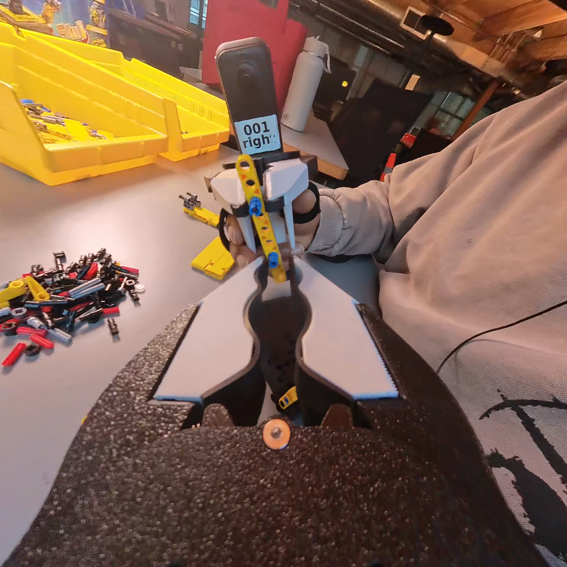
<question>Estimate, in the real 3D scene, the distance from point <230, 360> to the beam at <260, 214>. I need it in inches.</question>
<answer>I get 2.9 inches.</answer>
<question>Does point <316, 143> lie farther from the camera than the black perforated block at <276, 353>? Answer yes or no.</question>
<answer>Yes</answer>
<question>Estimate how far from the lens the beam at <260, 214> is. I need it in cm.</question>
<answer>The camera is 11.8 centimetres from the beam at <260, 214>.</answer>
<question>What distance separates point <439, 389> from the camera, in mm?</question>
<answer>Roughly 65 millimetres from the viewpoint.</answer>
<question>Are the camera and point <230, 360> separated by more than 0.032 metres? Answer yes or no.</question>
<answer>Yes</answer>
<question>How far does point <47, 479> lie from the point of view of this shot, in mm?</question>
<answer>Maybe 128 millimetres.</answer>
